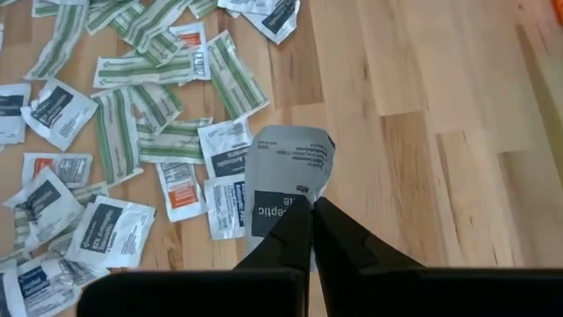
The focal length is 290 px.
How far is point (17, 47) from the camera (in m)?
0.27
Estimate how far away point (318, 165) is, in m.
0.11
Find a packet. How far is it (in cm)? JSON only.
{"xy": [225, 189], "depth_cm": 23.3}
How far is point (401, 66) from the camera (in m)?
0.25
